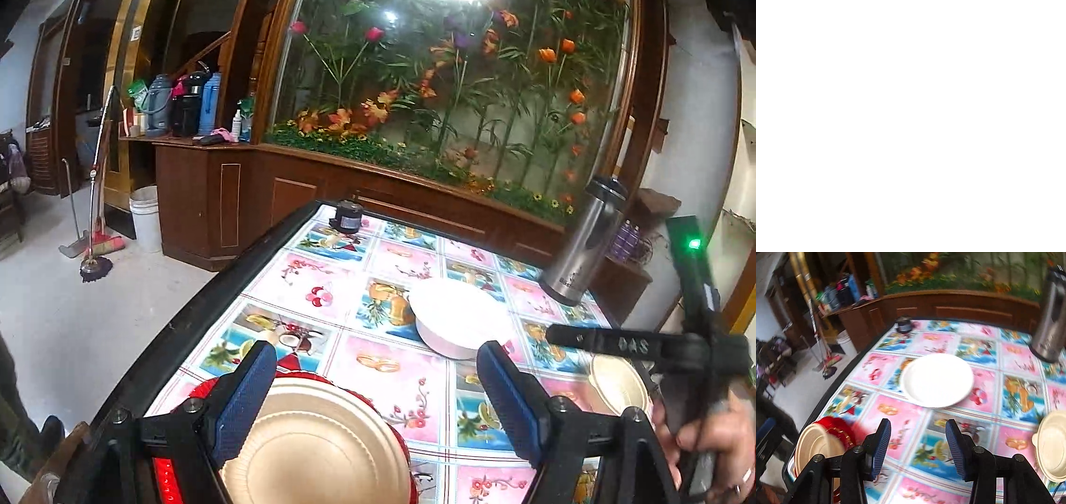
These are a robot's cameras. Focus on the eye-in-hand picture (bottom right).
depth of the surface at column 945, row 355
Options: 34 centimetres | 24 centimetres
34 centimetres
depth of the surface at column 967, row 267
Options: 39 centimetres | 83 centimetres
83 centimetres
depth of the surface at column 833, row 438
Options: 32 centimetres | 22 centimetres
22 centimetres
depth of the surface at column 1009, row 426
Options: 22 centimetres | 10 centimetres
22 centimetres
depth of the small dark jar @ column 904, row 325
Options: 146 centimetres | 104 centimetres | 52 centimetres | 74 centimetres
52 centimetres
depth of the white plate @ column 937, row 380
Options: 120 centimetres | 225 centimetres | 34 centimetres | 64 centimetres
34 centimetres
